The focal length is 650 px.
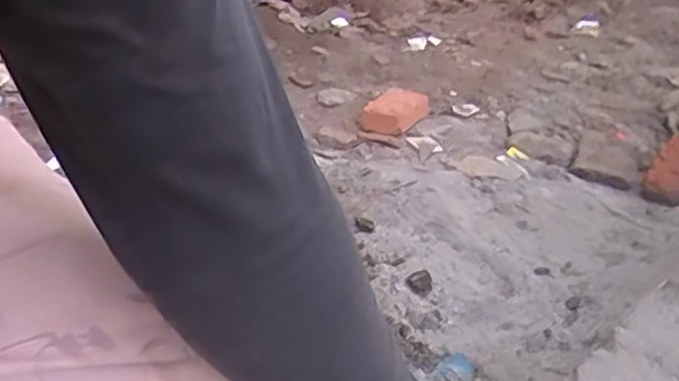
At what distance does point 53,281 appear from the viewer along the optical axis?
0.33 meters

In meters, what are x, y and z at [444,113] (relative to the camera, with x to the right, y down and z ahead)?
(0.212, -0.155, 1.303)

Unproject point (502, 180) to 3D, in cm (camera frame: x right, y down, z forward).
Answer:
(26.6, -1.6, 105.5)

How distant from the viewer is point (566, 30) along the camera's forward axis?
168.3 centimetres

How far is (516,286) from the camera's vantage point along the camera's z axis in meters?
0.84

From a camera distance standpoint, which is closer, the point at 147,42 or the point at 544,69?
the point at 147,42

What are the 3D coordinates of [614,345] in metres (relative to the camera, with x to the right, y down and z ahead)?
(0.239, 0.135, 0.562)

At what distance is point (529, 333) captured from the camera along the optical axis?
762 millimetres

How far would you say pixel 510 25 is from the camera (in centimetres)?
167.8

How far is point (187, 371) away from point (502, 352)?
0.47 m

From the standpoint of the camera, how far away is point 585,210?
1.01 meters

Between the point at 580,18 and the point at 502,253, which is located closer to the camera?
the point at 502,253

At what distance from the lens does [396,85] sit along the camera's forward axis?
4.523 feet

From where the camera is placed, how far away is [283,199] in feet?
0.90

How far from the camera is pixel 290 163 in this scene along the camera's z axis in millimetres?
279

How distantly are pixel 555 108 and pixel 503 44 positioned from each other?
0.35m

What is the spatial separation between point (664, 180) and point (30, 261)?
37.34 inches

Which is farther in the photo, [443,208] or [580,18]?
[580,18]

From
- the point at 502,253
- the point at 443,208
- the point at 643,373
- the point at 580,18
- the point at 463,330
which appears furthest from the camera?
the point at 580,18

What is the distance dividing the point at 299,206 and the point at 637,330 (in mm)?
437

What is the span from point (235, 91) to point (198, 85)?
1.7cm

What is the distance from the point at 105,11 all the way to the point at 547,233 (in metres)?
0.84

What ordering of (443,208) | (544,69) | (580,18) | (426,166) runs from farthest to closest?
1. (580,18)
2. (544,69)
3. (426,166)
4. (443,208)
